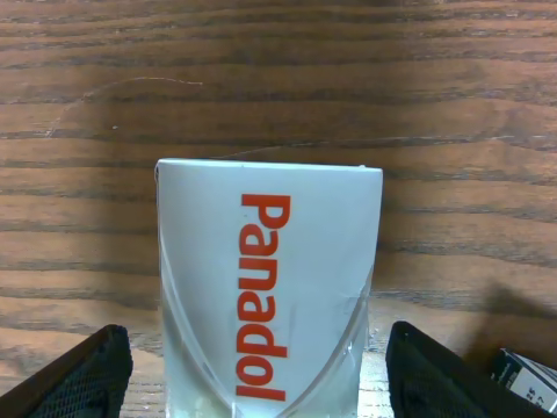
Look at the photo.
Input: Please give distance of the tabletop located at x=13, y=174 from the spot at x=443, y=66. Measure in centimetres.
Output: 13.4 centimetres
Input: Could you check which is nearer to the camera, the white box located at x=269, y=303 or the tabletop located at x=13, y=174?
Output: The white box
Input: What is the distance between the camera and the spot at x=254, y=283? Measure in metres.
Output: 0.083 metres
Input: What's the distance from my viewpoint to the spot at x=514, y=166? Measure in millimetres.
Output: 113 millimetres
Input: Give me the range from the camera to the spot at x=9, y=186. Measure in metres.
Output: 0.113 metres
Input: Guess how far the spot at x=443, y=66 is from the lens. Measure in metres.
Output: 0.109 metres
